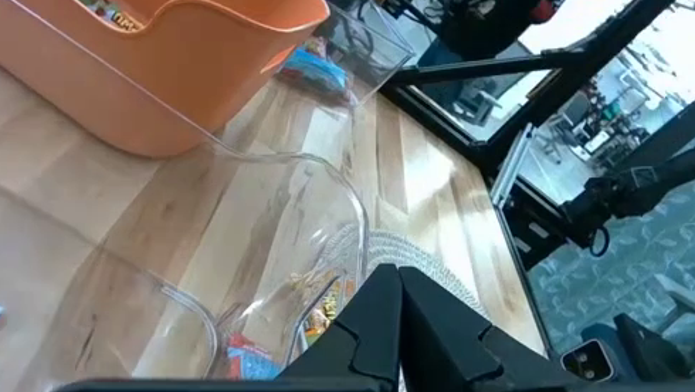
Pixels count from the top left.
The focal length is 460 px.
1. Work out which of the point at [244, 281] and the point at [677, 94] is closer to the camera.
point at [244, 281]
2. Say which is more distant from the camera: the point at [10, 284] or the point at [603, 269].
point at [603, 269]
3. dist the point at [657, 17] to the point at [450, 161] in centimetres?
32.2
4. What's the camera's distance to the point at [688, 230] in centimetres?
191.8
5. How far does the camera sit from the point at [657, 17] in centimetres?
58.3
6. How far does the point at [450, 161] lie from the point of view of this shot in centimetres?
68.5
